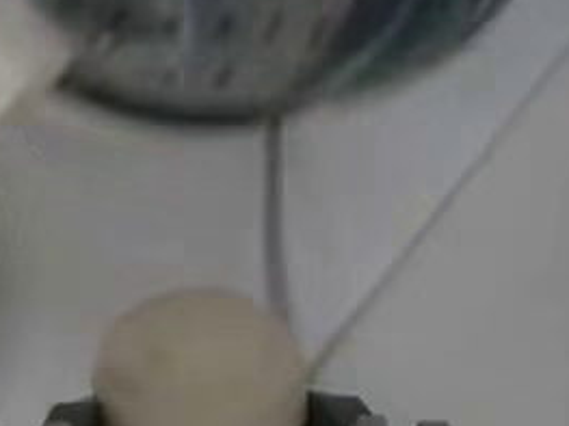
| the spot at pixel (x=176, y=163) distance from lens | 47.3 cm. |
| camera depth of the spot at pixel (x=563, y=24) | 64.2 cm. |
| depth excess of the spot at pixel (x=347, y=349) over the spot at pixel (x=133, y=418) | 31.9 cm. |
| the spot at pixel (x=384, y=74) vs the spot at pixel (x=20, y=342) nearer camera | The spot at pixel (x=384, y=74). |
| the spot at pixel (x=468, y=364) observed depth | 60.0 cm. |
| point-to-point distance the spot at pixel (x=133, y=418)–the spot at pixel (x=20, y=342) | 23.2 cm. |
